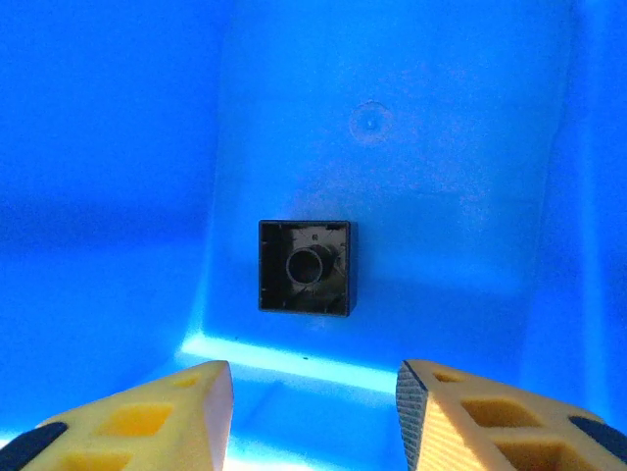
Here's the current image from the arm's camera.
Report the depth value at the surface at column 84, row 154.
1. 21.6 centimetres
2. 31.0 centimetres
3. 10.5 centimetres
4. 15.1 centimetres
3
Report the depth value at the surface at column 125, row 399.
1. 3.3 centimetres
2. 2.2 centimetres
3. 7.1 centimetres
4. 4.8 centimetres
3
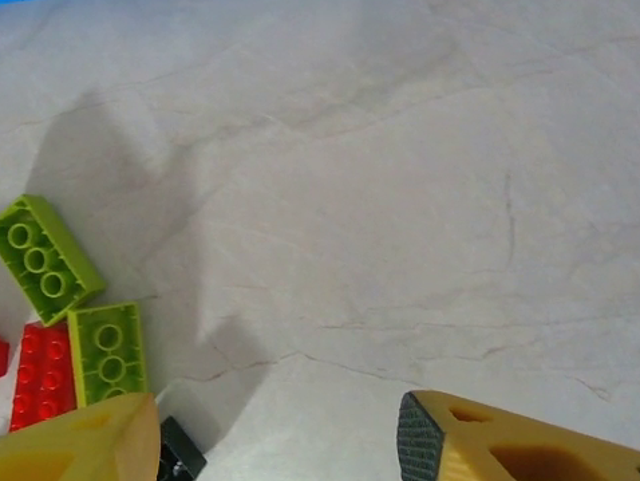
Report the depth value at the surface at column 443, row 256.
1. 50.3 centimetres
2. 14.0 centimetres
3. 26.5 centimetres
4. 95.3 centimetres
3
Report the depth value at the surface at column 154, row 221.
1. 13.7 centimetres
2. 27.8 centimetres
2
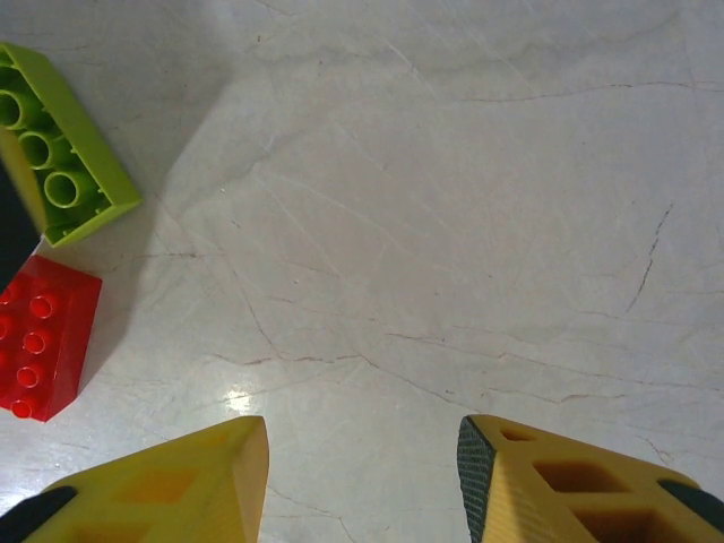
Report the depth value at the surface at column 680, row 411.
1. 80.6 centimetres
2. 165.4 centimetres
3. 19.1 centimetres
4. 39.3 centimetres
3
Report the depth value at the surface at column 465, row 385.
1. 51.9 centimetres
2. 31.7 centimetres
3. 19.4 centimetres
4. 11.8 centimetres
3
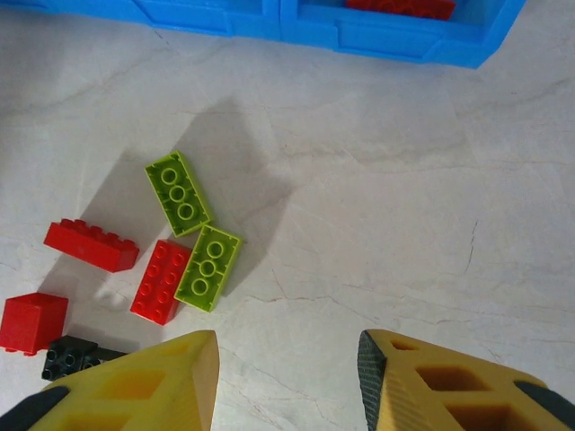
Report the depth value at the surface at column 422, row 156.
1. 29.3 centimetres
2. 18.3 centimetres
1
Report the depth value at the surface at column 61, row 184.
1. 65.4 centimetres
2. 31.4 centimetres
2
